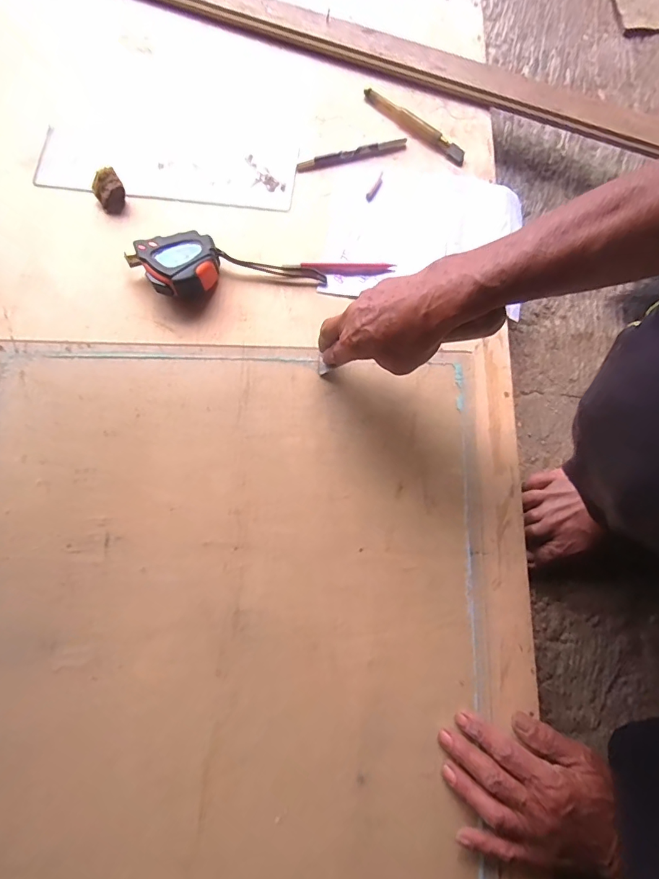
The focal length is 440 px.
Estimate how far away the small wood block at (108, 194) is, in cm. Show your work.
Opposite edges: (96, 171), (121, 214)
Real size ≈ 6.1 cm
Size in pixels = √((121 − 96)² + (214 − 171)²) = 50 px
Depth = focal length × real size / size in pixels = 440 × 6.1 / 50 = 53.7 cm
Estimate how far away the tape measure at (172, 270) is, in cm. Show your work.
Opposite edges: (127, 262), (220, 262)
Real size ≈ 10.8 cm
Size in pixels = 220 − 127 = 93 px
Depth = focal length × real size / size in pixels = 440 × 10.8 / 93 = 51.1 cm
